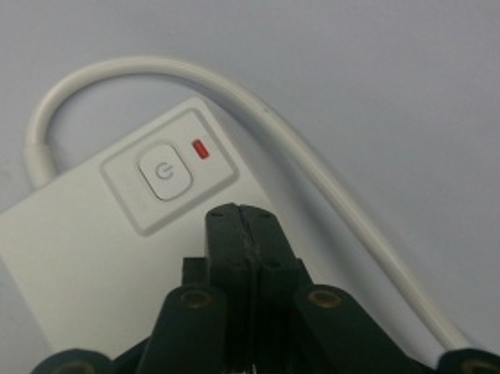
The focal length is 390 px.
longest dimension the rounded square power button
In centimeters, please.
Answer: 1.8 cm
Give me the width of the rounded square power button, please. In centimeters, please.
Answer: 1.2 cm
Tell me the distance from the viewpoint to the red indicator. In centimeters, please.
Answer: 12.8 cm
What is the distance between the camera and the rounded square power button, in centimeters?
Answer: 12.6 cm
